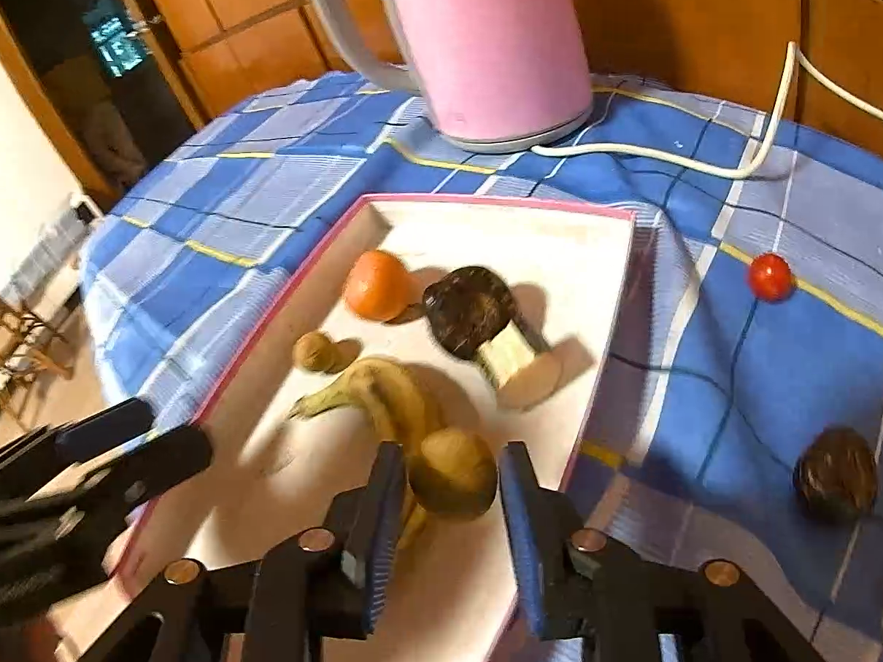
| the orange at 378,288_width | 37 mm. |
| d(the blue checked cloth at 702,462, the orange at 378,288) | 176 mm. |
